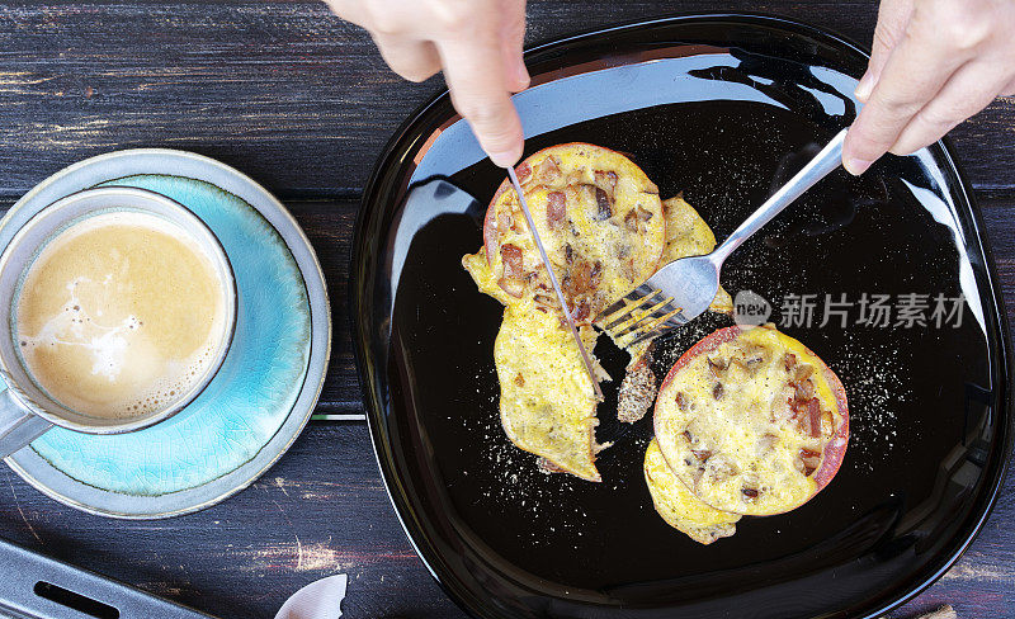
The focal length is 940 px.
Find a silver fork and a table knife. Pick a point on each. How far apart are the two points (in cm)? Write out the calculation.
Silver fork: pixel (702, 272), depth ≈ 38.1 cm
Table knife: pixel (556, 284), depth ≈ 36.6 cm
Offset in the image plane ≈ 6.0 cm
Depth offset = 38.1 − 36.6 = 1.5 cm
Total distance = √(offset in the image plane² + depth offset²) = √(6.0² + 1.5²) = 6.2 cm
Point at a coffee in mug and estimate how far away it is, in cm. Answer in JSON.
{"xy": [121, 315], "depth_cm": 34.3}
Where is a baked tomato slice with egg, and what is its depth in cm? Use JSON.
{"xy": [751, 420], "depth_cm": 37.6}
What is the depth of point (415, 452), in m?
0.378
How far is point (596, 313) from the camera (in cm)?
38.2
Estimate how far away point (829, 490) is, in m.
0.390
